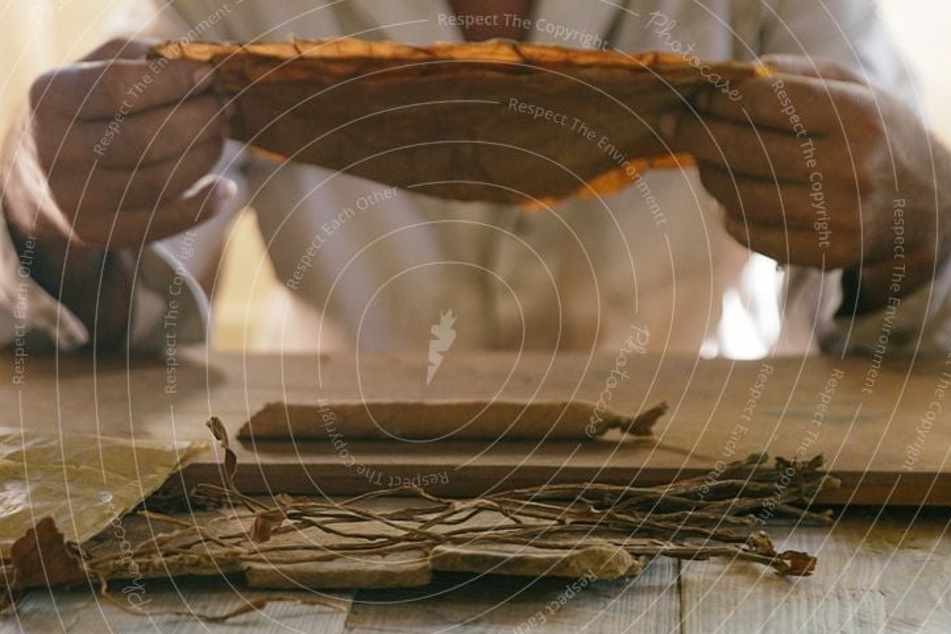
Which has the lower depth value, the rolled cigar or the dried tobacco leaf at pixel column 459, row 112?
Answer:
the rolled cigar
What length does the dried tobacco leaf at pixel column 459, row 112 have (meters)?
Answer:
0.289 m
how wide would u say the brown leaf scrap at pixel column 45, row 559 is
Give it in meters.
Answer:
0.026 m
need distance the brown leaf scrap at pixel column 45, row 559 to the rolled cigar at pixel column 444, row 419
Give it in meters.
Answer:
0.196 m
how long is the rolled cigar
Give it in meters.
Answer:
0.175 m
